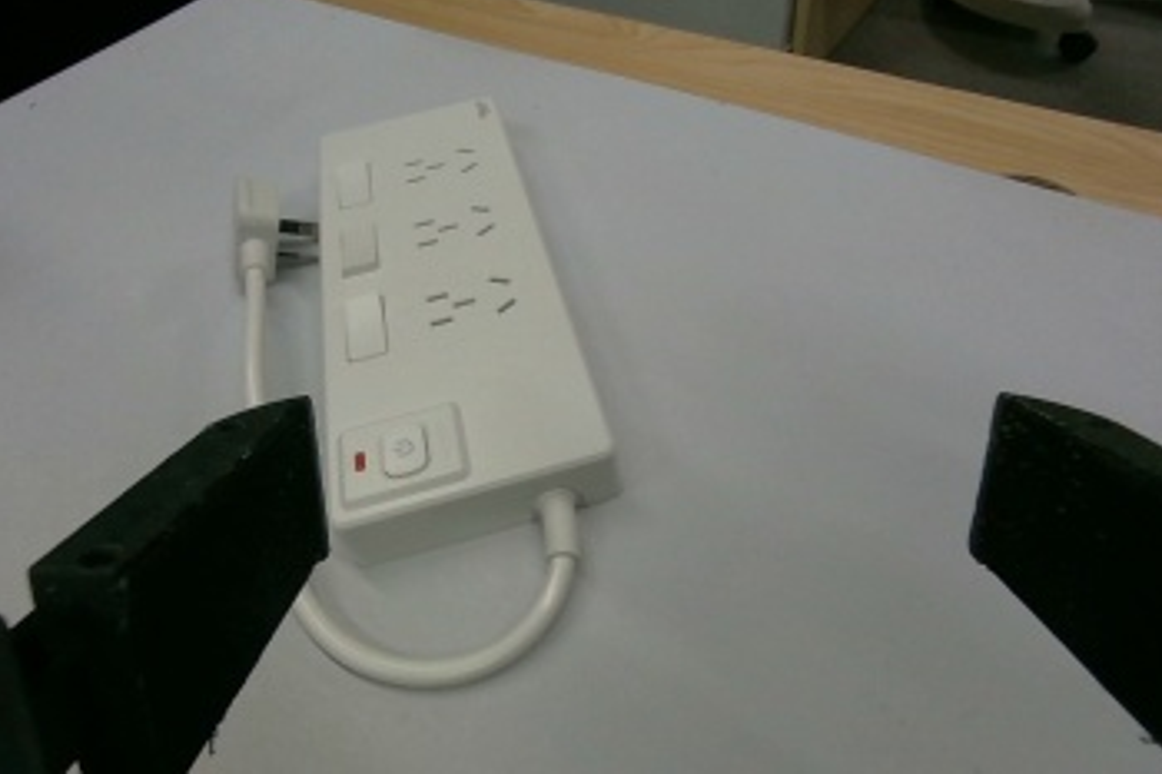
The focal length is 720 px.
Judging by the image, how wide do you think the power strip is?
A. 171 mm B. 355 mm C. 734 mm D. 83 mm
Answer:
D
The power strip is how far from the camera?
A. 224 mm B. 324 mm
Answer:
A
